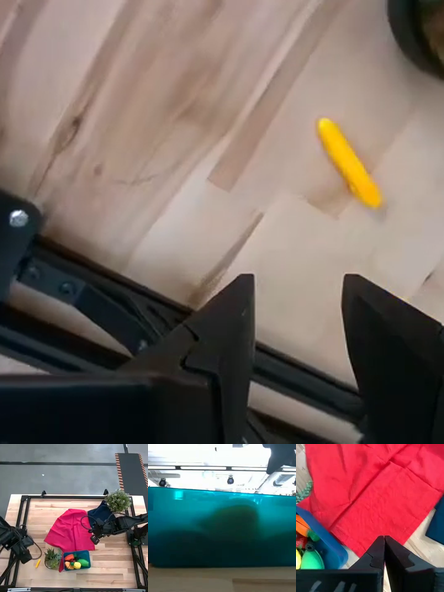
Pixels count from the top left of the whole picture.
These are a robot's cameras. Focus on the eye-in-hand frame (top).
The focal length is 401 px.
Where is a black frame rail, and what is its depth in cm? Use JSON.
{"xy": [94, 302], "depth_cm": 23.9}
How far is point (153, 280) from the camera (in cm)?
26.9
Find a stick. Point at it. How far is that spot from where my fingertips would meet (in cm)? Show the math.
Where the fingertips would meet: at (306, 295), depth ≈ 11.0 cm
Stick: at (349, 162), depth ≈ 24.9 cm
Ahead = object depth - fingertip depth = 24.9 - 11.0 = 13.9 cm
Right of the fingertips ≈ 4.0 cm
Down from the fingertips ≈ -5.9 cm
Distance = √(ahead² + right² + down²) = √(13.9² + 4.0² + (-5.9)²) = 15.6 cm
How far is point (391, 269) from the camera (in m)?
0.294
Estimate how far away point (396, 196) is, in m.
0.275
